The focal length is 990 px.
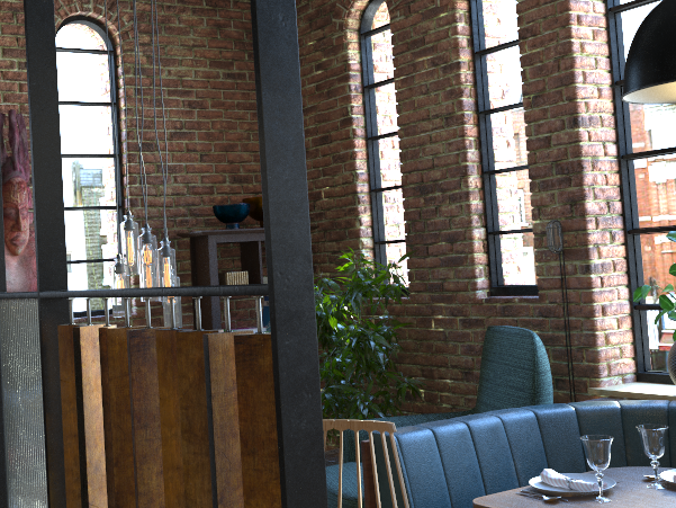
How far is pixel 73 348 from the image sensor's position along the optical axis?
1.47 meters

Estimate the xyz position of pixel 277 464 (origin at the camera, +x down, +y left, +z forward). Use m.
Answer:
(0.23, 0.07, 1.08)

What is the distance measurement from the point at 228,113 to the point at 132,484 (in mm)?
4950

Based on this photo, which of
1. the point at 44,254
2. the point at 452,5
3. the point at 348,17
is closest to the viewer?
the point at 44,254

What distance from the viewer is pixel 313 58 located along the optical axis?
614 centimetres

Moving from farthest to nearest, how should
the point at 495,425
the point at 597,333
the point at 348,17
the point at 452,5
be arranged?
the point at 348,17, the point at 452,5, the point at 597,333, the point at 495,425

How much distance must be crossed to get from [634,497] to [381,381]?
7.39 feet

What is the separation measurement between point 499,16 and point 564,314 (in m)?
1.55

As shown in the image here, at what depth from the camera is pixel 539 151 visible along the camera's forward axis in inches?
186

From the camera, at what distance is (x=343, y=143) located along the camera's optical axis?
5936 mm

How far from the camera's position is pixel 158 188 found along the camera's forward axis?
586 cm

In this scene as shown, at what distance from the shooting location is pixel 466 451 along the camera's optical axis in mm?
3723

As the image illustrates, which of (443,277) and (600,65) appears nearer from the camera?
(600,65)

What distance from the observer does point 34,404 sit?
1749 mm

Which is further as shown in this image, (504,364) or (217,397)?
(504,364)

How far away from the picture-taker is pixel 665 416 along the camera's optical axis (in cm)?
396

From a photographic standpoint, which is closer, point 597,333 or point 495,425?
point 495,425

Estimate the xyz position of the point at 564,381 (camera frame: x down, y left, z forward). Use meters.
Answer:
(0.58, -1.03, 4.68)

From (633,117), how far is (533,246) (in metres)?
0.77

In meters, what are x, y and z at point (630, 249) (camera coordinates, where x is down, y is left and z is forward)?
(-0.02, -1.32, 4.67)

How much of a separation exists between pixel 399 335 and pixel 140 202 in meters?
1.73

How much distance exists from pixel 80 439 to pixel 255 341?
0.52 meters

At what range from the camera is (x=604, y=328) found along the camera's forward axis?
4.56 m
